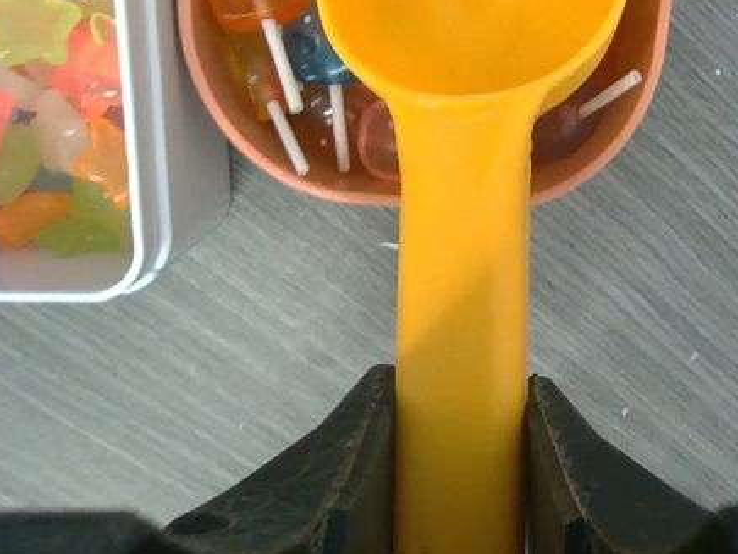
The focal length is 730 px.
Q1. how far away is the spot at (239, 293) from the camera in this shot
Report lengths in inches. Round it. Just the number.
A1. 9

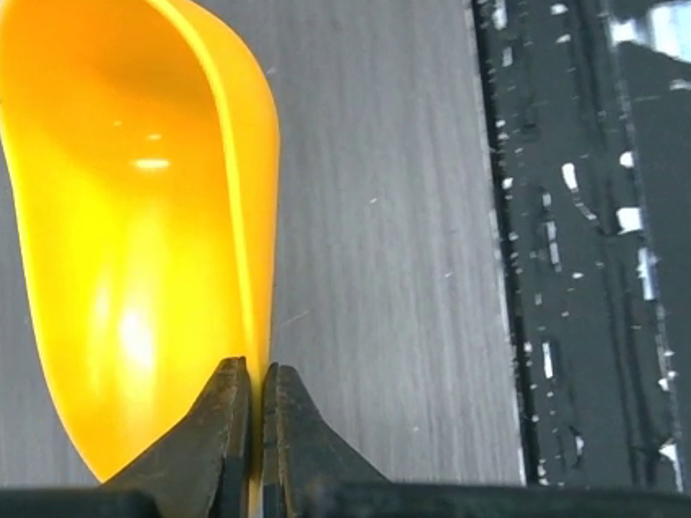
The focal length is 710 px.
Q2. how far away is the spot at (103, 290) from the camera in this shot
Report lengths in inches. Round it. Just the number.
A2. 6

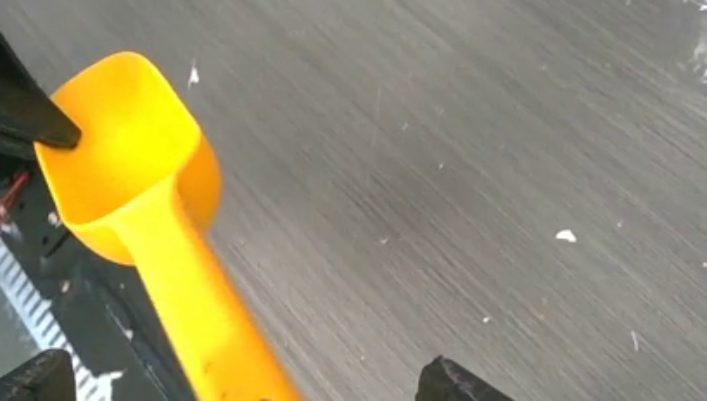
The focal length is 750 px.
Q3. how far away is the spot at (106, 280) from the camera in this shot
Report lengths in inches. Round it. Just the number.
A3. 21

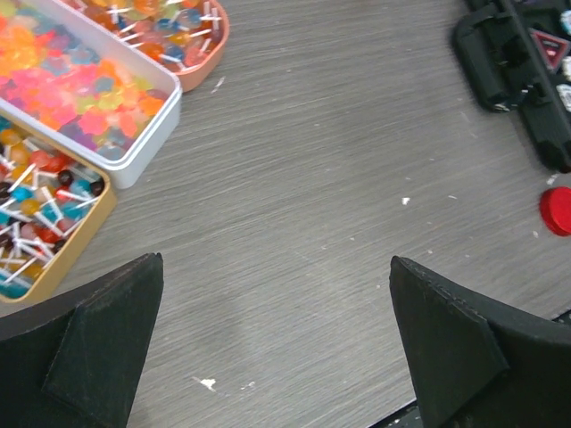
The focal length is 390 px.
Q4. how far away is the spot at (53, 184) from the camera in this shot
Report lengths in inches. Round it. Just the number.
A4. 13

